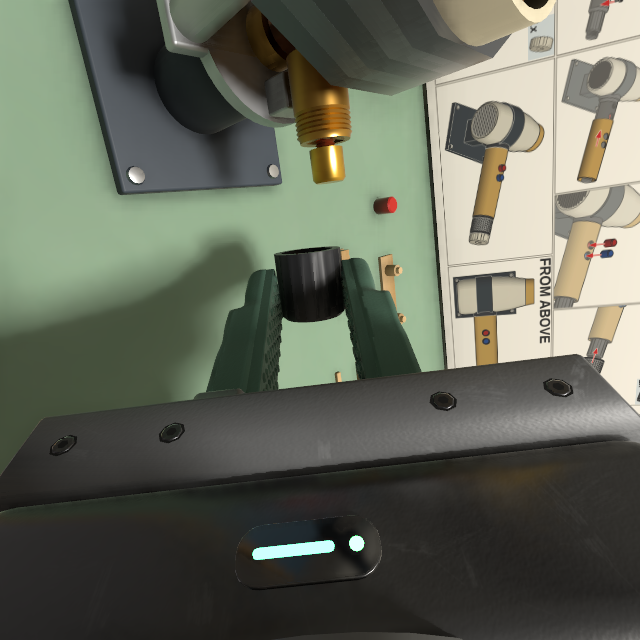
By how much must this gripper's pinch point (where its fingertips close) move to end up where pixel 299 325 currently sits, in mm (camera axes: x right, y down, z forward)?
(-10, 18, 92)

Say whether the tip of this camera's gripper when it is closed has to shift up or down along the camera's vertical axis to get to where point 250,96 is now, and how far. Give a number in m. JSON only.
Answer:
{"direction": "up", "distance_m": 0.066}

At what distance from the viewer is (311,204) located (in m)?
0.252

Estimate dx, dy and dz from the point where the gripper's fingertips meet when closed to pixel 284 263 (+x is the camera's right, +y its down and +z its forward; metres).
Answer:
(-0.010, -0.007, -0.013)

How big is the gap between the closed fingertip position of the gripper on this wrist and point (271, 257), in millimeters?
79

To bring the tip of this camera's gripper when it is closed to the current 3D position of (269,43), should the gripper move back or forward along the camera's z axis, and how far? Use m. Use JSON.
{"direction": "back", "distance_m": 0.031}

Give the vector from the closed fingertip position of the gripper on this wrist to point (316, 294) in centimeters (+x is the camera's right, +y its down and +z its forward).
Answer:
(0.3, 0.5, -1.4)

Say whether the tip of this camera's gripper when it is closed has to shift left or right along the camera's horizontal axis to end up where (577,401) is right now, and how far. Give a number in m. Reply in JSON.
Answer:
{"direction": "right", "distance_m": 0.048}

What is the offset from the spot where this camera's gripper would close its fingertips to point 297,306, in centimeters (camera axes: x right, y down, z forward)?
(-0.5, 0.9, -1.1)

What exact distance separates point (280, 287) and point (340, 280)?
0.080 feet

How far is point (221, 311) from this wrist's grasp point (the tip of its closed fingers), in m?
0.072

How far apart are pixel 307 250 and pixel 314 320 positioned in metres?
0.034

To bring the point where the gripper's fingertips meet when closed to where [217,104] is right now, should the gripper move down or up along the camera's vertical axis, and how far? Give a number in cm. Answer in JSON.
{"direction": "up", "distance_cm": 7.3}

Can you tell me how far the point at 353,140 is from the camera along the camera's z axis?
27.4 cm

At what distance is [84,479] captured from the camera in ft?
0.216

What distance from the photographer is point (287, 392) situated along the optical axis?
7.8 cm

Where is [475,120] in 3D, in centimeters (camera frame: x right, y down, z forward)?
(12.8, -16.4, 32.0)

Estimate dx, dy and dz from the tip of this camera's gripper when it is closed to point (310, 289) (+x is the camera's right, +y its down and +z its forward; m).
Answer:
(0.000, 0.003, -0.014)

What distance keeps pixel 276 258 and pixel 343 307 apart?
0.033 meters

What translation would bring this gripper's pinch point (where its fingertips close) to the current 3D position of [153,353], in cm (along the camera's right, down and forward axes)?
(-7.8, 3.1, 2.7)
